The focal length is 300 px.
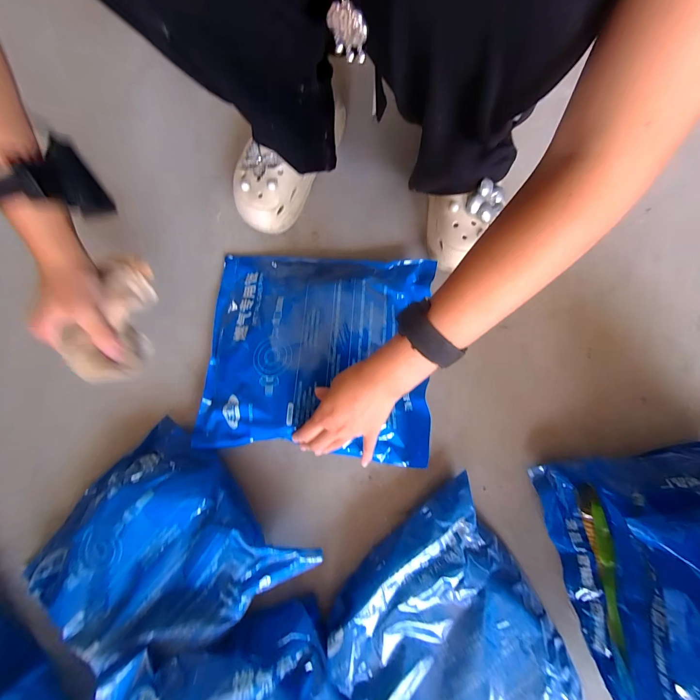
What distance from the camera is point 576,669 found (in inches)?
13.51

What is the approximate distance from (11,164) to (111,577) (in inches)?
16.30

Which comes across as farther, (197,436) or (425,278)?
(425,278)

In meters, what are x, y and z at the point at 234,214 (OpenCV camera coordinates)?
(-0.183, -0.216, 0.481)

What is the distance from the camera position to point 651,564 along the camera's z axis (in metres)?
0.279

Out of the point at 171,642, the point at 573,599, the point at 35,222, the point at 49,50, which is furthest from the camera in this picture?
the point at 49,50

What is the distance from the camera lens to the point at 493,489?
393 mm

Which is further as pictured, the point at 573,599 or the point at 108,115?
the point at 108,115

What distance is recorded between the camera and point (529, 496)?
393 mm

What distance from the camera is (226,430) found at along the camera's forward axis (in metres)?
0.387

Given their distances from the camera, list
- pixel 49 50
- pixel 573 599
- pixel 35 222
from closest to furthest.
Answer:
pixel 35 222 → pixel 573 599 → pixel 49 50

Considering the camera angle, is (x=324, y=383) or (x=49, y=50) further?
(x=49, y=50)

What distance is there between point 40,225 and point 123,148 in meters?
0.424

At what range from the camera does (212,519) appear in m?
0.341

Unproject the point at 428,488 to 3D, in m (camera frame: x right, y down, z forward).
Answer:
(0.102, 0.180, 0.392)

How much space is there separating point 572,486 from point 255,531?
37.7 cm

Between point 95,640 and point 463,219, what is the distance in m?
0.643

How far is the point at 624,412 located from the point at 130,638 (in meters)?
0.660

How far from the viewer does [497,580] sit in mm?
339

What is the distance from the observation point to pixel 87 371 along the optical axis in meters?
0.292

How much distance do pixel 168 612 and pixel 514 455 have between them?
0.446 m

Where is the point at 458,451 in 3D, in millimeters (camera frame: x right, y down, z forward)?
(144, 134, 401)

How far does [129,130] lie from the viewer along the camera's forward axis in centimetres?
57.3
